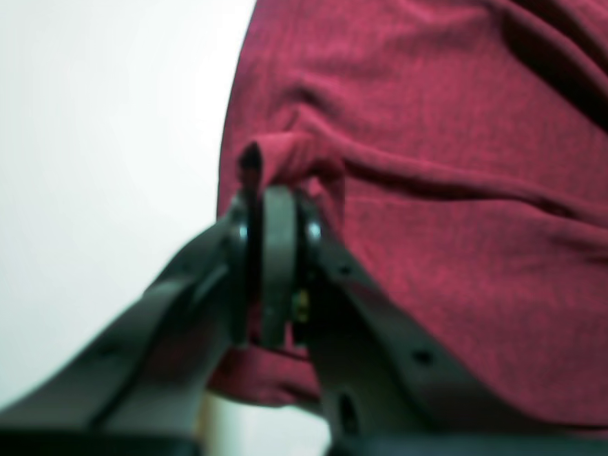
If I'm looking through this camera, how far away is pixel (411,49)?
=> 19.2 cm
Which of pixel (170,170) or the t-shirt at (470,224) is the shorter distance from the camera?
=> Pixel (170,170)
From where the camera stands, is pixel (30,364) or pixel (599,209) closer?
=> Pixel (30,364)
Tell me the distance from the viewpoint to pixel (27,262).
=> 14.4 cm
